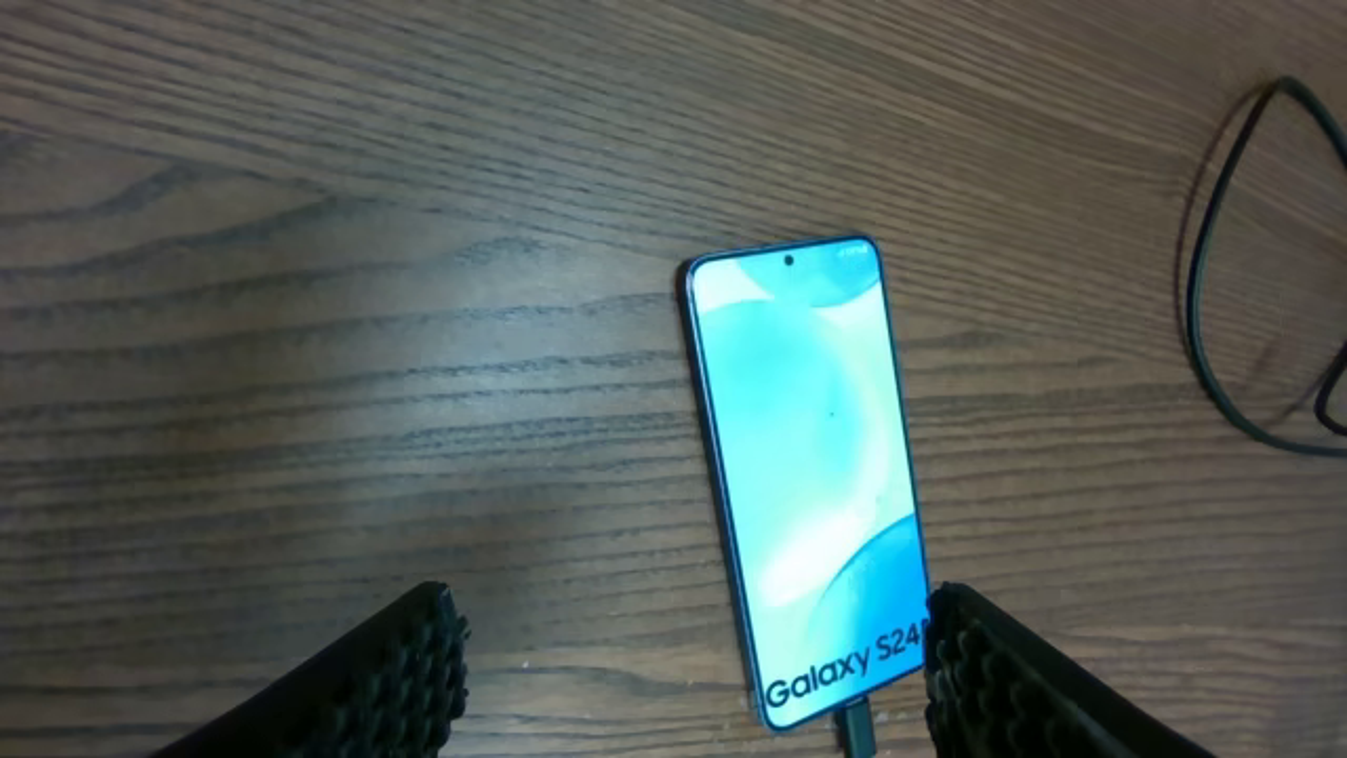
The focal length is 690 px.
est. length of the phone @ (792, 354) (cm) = 15.8
